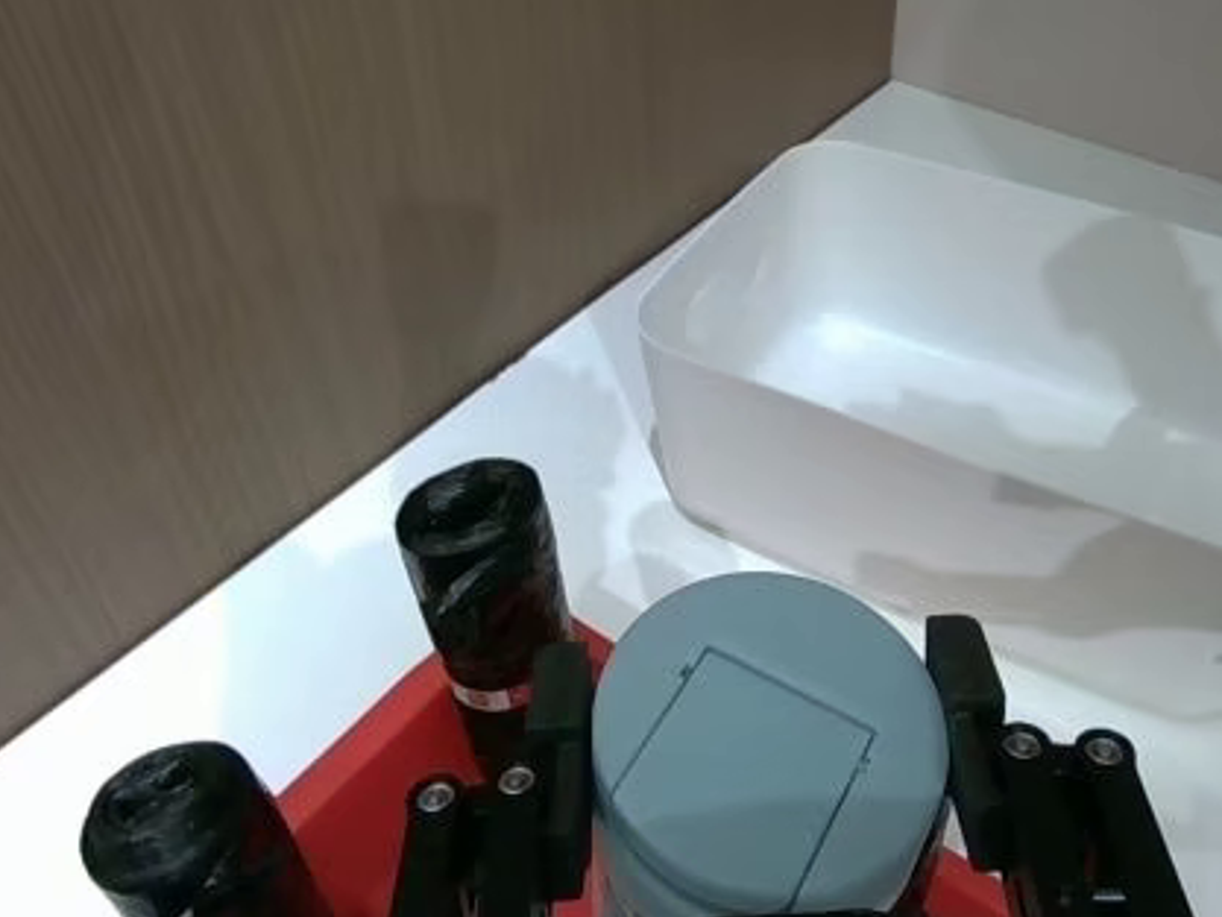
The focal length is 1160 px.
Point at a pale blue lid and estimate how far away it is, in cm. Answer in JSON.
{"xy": [754, 739], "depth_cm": 16.4}
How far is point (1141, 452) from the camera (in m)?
0.599
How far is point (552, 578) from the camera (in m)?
0.383
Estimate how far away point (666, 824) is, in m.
0.158
